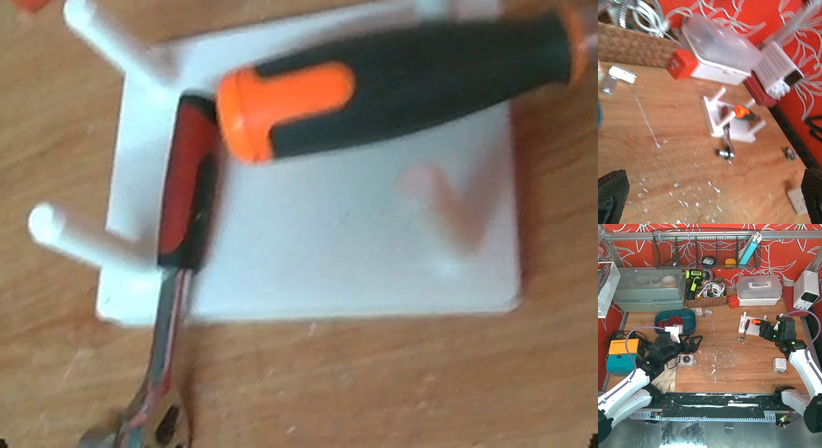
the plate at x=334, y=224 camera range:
25.6 centimeters
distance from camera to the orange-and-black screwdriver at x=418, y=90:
22.4 centimeters
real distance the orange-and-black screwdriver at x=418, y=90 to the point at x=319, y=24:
7.7 centimeters
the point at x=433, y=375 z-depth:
24.2 centimeters
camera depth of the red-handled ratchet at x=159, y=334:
25.8 centimeters
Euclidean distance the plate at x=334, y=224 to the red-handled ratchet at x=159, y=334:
7.5 centimeters
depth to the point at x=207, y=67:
29.7 centimeters
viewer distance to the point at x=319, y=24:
28.5 centimeters
